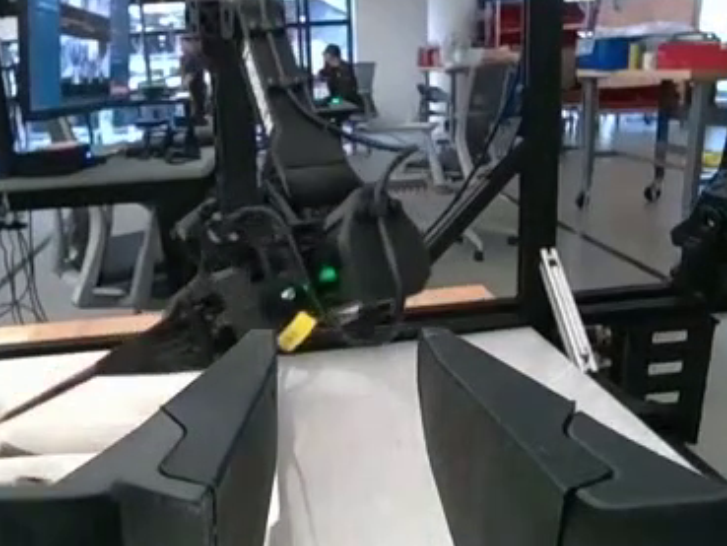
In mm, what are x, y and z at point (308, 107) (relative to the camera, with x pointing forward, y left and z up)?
(526, 47, 138)

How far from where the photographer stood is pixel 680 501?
0.05m

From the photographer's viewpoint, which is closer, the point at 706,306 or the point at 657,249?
the point at 706,306

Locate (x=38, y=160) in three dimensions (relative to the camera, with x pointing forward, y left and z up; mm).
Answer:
(1230, 661, 228)

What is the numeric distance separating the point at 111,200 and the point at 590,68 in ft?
11.78

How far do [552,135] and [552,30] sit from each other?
0.369 ft

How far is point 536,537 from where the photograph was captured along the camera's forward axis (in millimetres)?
71

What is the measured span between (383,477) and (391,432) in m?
0.07

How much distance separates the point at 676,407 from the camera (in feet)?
2.83

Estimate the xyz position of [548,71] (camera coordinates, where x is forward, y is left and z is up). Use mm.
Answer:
(714, -201, 221)

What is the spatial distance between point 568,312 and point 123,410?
49.2cm

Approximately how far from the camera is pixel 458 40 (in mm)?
5477

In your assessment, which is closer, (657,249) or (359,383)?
(359,383)

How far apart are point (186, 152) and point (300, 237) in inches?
38.80

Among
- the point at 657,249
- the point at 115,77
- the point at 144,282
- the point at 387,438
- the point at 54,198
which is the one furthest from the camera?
the point at 657,249

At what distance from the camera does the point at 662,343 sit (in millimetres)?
844

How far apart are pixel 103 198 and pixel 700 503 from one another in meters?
1.31

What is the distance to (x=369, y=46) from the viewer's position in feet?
17.52

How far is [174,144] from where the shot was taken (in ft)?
4.59

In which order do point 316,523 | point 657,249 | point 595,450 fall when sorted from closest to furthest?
point 595,450
point 316,523
point 657,249

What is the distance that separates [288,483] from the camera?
0.53 metres

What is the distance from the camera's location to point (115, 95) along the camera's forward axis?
5.034ft

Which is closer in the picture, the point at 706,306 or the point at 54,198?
the point at 706,306
